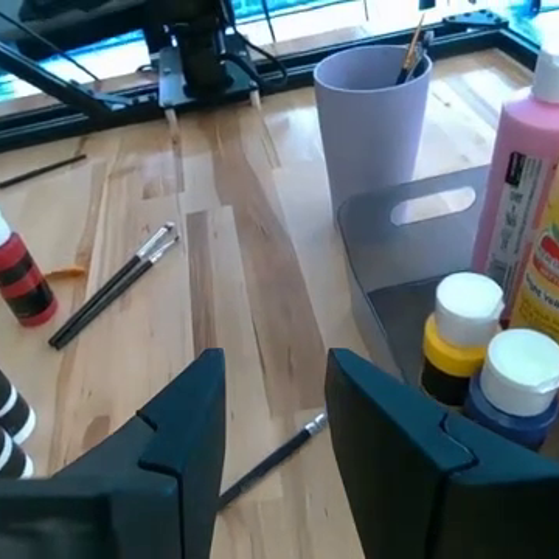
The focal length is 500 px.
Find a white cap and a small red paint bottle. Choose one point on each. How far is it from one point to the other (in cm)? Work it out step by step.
White cap: pixel (524, 371), depth ~ 18.0 cm
Small red paint bottle: pixel (2, 255), depth ~ 34.7 cm
Difference across the image ~ 27.0 cm
Depth difference = 34.7 - 18.0 = 16.7 cm
Straight-line distance = sqrt(difference across the image**2 + depth difference**2) = sqrt(27.0**2 + 16.7**2) = 31.7 cm
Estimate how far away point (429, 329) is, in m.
0.223
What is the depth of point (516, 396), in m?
0.183
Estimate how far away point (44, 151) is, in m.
0.614
